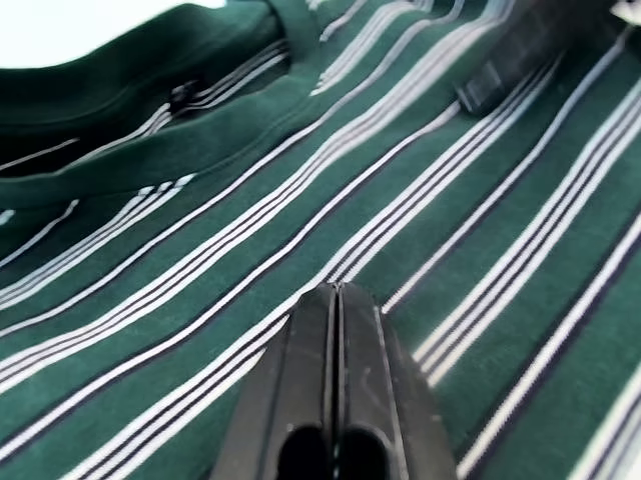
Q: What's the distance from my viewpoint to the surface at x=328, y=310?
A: In this image, the depth of the surface at x=328, y=310 is roughly 76 millimetres.
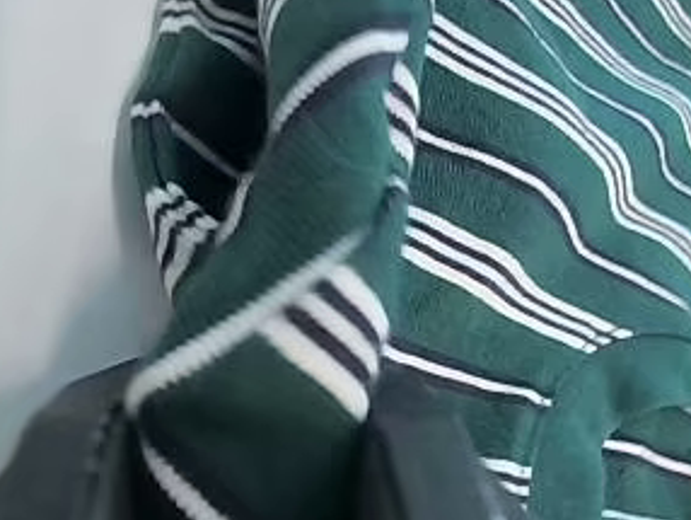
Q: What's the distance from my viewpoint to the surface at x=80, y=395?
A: In this image, the depth of the surface at x=80, y=395 is roughly 72 millimetres.
